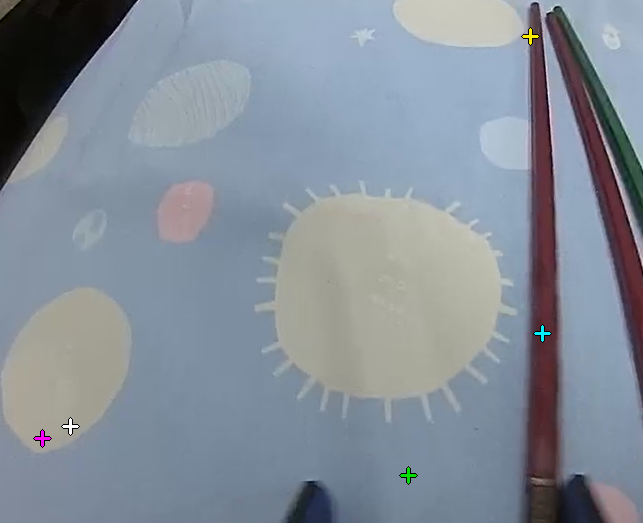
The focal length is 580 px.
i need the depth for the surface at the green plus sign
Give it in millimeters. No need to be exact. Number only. 122
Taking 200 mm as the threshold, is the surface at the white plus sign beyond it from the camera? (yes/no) No.
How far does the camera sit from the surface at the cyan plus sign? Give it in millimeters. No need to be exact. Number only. 136
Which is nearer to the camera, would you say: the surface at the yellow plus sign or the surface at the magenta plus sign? surface at the magenta plus sign
